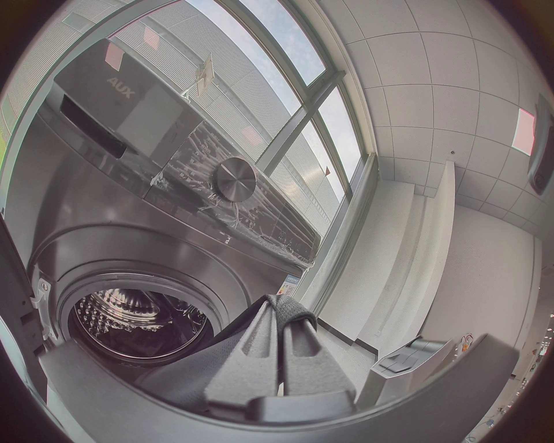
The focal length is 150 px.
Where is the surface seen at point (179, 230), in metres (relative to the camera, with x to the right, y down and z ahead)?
(-0.120, 0.011, 0.165)

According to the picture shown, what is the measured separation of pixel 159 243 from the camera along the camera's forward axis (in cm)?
15.9

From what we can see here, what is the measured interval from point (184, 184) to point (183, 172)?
13 mm

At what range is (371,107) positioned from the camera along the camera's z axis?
1.43 metres

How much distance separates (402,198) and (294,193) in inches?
79.71

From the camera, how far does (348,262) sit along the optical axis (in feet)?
6.98

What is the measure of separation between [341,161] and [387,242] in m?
1.38

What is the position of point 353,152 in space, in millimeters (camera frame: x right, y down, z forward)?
(1146, -1023, 1951)

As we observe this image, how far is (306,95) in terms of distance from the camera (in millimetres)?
1080

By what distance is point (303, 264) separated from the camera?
13.48 inches

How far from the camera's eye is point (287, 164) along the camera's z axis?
4.097 ft

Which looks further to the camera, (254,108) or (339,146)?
(339,146)

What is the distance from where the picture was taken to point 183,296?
0.19m

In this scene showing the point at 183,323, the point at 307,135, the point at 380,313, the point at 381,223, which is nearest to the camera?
the point at 183,323

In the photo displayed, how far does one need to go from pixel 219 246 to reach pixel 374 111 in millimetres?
2365

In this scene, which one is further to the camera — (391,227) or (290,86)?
(391,227)

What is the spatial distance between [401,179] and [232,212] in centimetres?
301.1

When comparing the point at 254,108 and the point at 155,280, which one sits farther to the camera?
the point at 254,108

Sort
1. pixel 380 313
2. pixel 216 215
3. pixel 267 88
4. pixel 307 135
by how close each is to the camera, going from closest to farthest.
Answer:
pixel 216 215
pixel 267 88
pixel 307 135
pixel 380 313

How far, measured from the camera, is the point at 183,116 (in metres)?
0.13

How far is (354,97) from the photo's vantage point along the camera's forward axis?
145.2 cm

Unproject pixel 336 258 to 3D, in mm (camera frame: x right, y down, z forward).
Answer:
(765, 482, 1805)

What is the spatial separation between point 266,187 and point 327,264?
177.6 centimetres
